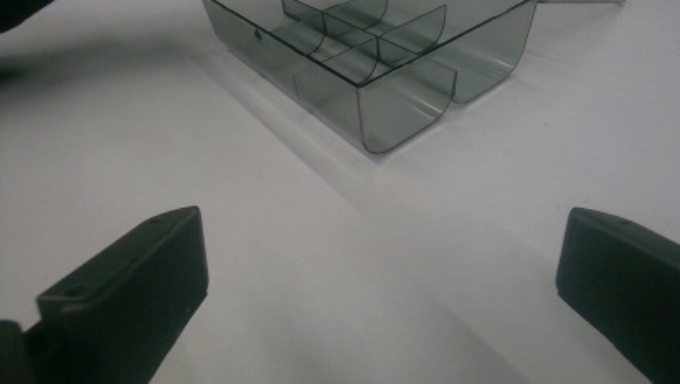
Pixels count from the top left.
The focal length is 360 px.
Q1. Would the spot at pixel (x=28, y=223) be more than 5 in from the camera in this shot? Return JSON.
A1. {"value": true}

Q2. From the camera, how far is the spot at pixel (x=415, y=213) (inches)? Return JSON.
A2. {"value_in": 6.1}

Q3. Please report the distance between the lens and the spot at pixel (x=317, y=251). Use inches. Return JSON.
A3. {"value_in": 5.8}

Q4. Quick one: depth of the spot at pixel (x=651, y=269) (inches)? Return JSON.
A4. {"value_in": 2.4}

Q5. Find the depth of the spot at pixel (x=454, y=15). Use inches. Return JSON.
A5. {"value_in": 9.2}

